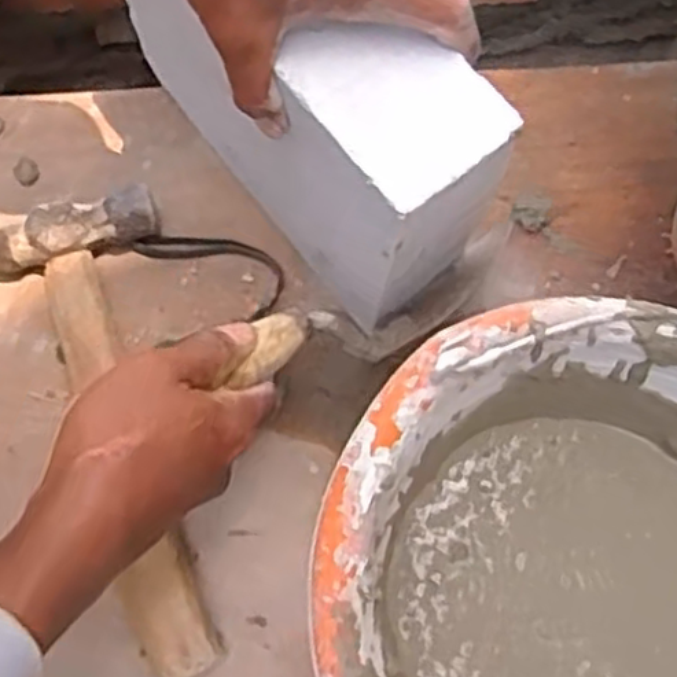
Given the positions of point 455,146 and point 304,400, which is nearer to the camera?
point 455,146

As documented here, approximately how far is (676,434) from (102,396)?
0.949 feet

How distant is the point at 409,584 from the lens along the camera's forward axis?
47.2 cm

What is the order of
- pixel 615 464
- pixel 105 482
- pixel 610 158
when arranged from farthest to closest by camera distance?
pixel 610 158 → pixel 615 464 → pixel 105 482

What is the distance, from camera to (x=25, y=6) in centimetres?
68.1

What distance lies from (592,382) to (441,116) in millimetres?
158

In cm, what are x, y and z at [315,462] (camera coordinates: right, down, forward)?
(-1.4, 7.4, 56.0)

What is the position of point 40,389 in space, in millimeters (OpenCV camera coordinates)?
(-184, 31, 561)

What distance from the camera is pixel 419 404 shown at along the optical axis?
0.415 metres

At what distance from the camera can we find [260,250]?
23.31 inches

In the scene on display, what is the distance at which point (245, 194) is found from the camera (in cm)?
60.5

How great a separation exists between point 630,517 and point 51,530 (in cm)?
29.5

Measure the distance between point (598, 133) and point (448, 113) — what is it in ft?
0.916

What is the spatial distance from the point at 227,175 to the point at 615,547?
33.2 centimetres

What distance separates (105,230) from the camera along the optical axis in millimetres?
566

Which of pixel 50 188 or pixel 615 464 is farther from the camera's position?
pixel 50 188

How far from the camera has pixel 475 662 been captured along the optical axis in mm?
461

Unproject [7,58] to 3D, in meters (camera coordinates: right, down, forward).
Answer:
(-0.271, -0.229, 0.727)

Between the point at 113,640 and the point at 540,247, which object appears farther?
the point at 540,247

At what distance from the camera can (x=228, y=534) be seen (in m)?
0.543

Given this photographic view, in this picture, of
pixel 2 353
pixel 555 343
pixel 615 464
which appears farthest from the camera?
pixel 2 353

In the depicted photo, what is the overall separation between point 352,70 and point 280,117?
4.3 cm

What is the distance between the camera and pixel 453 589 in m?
0.474
